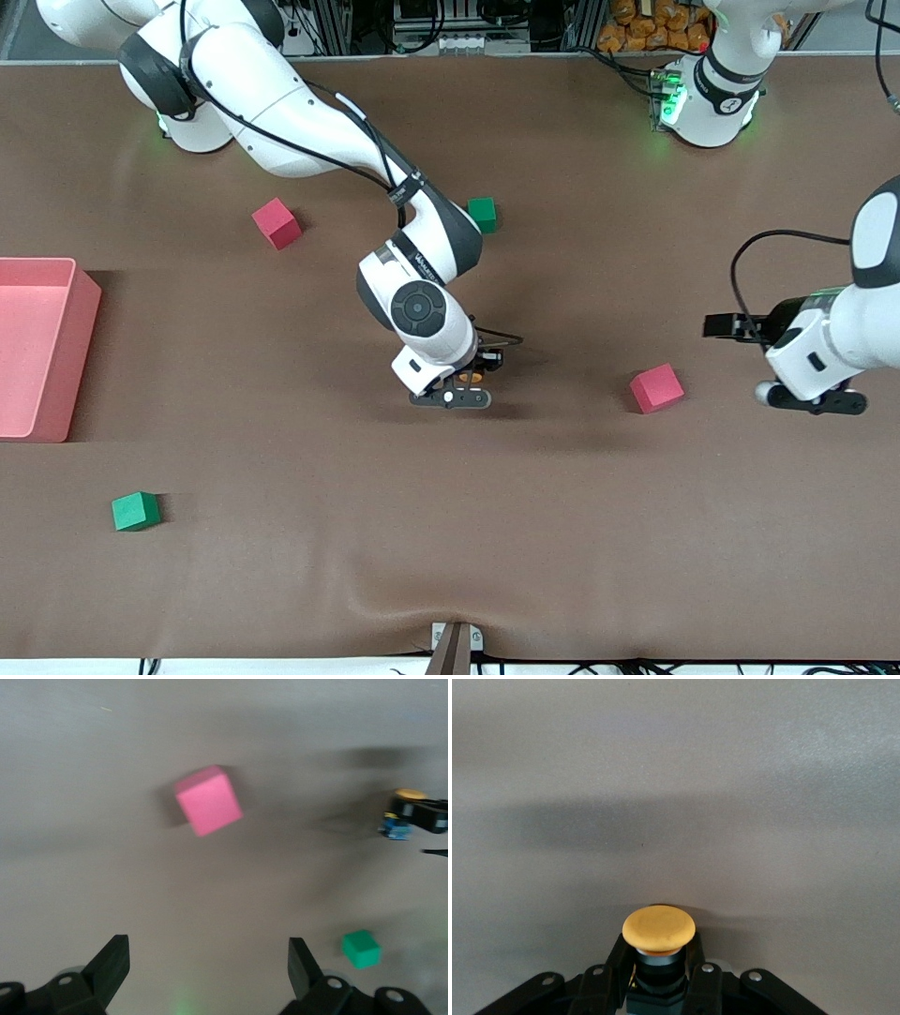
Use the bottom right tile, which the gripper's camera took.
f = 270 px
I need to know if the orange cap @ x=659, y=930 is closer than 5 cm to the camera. no
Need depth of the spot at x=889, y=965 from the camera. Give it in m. about 0.143 m
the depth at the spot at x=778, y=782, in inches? about 5.3 in
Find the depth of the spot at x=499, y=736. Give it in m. about 0.152 m
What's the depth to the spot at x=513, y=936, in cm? about 18.2 cm
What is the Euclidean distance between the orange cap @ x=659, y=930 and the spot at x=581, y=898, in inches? about 2.3 in
